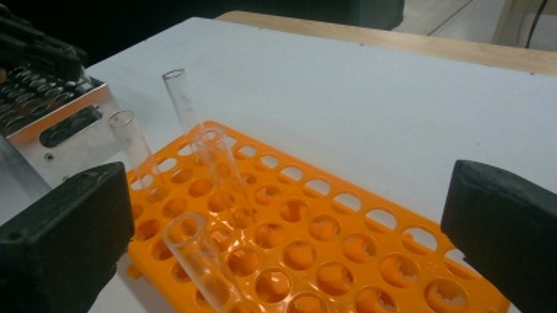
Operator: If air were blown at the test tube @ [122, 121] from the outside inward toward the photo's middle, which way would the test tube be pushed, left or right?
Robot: right
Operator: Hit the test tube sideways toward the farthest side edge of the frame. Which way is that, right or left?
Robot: right
